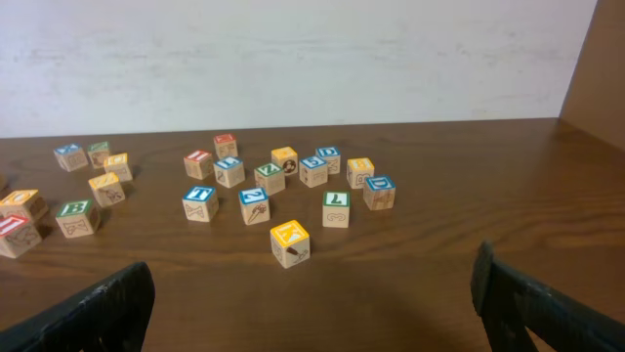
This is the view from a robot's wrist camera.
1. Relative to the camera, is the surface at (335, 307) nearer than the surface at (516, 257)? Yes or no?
yes
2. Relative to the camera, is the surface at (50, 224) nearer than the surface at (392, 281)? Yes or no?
no
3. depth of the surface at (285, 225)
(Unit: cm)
approximately 32.1 cm
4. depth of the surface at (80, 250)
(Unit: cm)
approximately 33.8 cm
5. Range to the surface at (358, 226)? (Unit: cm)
approximately 36.6 cm
